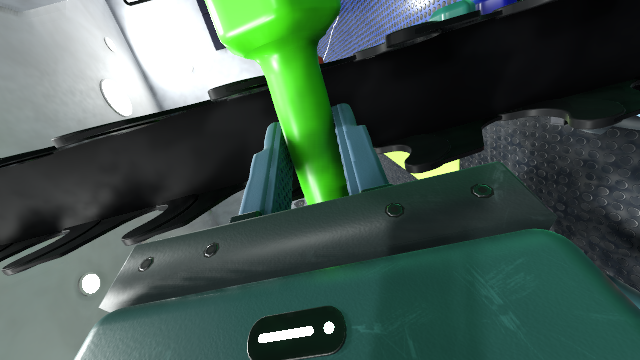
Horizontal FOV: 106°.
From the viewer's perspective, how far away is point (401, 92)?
21.1 cm

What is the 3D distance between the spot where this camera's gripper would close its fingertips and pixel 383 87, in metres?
0.098

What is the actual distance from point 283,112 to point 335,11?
50mm

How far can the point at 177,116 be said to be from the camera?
22.0cm

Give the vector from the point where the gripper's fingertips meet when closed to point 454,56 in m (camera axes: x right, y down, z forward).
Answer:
(0.117, -0.070, 0.051)

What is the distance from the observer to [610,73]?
20.5 cm

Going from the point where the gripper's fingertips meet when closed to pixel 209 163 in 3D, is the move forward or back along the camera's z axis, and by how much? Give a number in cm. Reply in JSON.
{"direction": "forward", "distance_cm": 8.7}

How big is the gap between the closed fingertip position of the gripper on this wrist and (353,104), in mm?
82

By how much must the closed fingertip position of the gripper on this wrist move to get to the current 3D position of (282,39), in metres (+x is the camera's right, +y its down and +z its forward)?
(-0.011, -0.027, -0.046)

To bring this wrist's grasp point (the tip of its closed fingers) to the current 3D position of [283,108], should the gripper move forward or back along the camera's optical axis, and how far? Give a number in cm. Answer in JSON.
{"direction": "back", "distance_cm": 2.8}

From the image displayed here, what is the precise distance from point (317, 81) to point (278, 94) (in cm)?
2.0

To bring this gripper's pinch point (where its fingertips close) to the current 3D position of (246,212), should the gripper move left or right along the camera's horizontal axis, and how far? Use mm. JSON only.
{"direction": "left", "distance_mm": 23}

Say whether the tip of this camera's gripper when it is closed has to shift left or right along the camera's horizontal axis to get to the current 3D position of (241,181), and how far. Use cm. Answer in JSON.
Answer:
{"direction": "left", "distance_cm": 7.4}

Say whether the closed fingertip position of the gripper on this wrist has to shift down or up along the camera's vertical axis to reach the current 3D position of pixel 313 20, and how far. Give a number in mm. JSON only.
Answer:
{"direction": "up", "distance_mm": 35}

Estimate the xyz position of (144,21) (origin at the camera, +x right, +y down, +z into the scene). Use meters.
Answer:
(-2.609, -2.356, 3.583)

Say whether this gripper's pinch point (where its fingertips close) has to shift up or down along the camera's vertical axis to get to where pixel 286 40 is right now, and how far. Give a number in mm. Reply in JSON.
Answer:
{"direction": "up", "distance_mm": 28}

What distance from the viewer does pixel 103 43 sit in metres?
3.083

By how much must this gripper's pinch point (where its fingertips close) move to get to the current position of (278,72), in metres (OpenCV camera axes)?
(-0.014, -0.018, -0.035)

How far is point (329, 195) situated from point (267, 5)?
9.1 centimetres

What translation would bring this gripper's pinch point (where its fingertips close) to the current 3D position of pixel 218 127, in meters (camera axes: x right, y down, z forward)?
(-0.089, -0.016, 0.074)
